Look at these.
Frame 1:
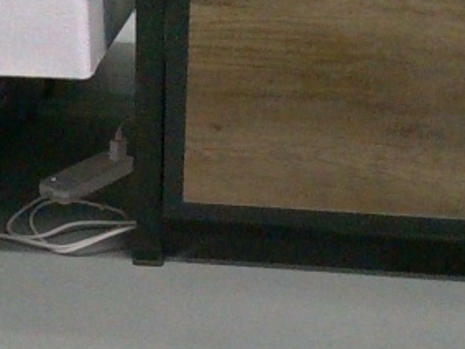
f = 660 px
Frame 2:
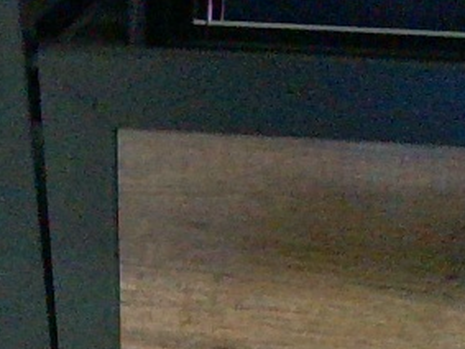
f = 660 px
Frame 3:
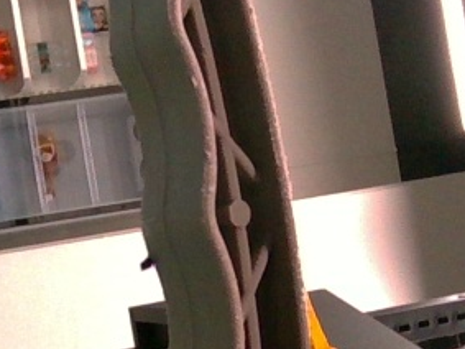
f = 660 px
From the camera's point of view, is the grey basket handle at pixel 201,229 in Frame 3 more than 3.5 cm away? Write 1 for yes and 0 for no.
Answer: 1
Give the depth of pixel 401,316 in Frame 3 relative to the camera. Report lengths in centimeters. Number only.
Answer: 75.3
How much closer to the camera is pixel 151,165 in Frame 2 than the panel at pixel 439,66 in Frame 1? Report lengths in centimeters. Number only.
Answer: 71.7
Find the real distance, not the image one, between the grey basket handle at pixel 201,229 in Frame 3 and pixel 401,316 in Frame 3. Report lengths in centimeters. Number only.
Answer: 72.8
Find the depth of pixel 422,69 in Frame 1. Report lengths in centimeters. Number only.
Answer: 94.2
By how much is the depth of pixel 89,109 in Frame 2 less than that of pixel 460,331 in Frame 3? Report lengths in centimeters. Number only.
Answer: 55.6
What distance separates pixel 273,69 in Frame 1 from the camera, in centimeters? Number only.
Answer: 94.3
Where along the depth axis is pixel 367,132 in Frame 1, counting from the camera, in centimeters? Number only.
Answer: 98.0
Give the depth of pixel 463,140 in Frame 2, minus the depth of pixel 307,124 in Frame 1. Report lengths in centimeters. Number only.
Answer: -76.3
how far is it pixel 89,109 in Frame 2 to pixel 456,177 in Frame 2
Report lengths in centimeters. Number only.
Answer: 12.3
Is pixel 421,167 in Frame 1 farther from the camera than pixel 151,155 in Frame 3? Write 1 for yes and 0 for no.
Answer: 1
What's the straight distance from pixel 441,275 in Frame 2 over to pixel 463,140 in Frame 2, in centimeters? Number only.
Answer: 5.7
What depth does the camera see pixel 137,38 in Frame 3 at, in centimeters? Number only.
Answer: 7.5
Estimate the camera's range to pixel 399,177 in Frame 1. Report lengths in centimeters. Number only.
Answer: 100.9
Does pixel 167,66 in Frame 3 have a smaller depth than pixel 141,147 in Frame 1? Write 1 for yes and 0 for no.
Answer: 1
